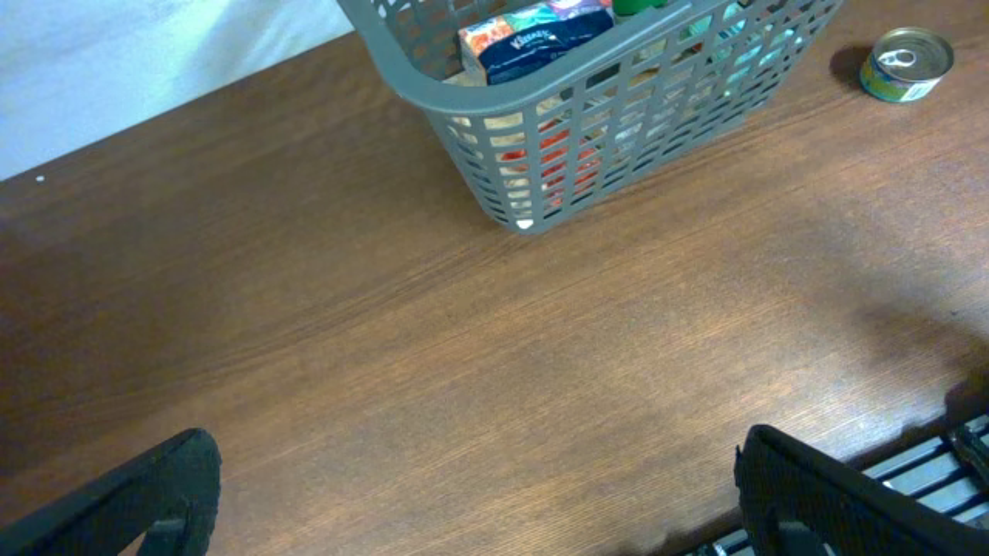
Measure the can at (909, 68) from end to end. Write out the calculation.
True span ≈ 7.7 cm
Edges: (880, 39), (931, 90)
Apparent span = √((931 − 880)² + (90 − 39)²) = 72 px
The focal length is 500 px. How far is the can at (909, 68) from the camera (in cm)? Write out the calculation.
Depth = focal length × true span ÷ apparent span = 500 × 7.7 ÷ 72 = 53.5 cm
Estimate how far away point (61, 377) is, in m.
0.564
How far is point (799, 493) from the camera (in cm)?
7.7
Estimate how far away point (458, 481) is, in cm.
47.0
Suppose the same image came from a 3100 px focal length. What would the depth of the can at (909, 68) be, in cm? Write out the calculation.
Depth = focal length × true span ÷ apparent span = 3100 × 7.7 ÷ 72 = 331.5 cm
